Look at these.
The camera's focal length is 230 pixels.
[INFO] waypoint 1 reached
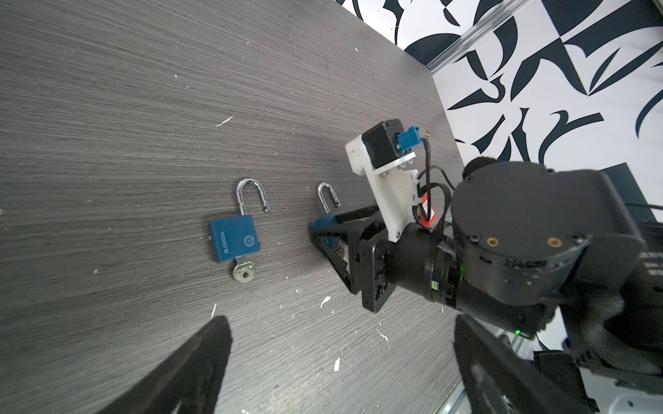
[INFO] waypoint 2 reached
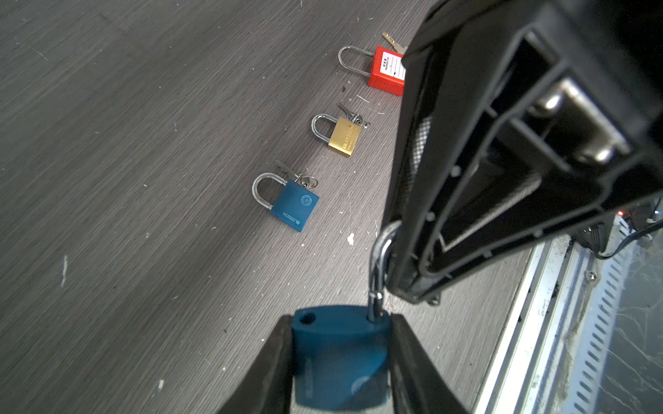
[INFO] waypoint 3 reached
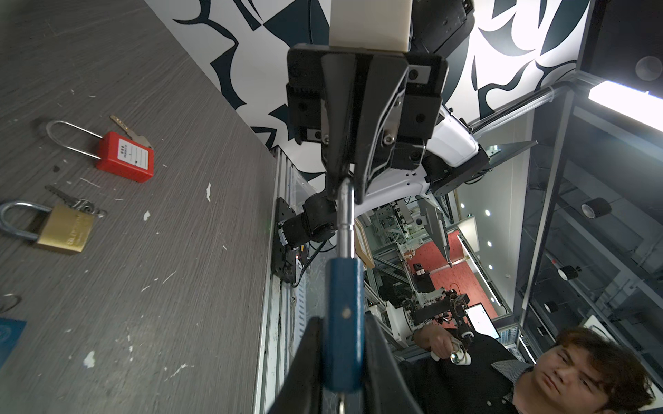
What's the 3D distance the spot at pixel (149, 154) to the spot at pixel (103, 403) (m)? 0.233 meters
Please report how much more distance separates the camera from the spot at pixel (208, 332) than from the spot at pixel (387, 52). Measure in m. 0.142 meters
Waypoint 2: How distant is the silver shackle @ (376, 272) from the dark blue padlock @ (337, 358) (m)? 0.031 meters
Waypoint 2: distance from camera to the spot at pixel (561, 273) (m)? 0.285 meters
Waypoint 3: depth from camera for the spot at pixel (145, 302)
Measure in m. 0.237 meters
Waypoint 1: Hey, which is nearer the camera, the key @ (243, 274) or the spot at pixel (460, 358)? the spot at pixel (460, 358)
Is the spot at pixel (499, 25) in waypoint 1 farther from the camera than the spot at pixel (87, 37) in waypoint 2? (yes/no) yes
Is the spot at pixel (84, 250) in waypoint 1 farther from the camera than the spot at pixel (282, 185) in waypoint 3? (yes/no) no
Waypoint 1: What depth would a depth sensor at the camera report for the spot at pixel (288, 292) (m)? 0.238 meters
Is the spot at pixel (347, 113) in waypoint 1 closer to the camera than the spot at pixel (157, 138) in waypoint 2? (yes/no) no
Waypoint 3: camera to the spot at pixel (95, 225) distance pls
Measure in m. 0.225 meters
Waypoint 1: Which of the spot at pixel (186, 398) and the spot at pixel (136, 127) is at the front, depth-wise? the spot at pixel (186, 398)
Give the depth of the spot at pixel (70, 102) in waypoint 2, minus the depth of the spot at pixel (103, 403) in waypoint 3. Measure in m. 0.029 meters
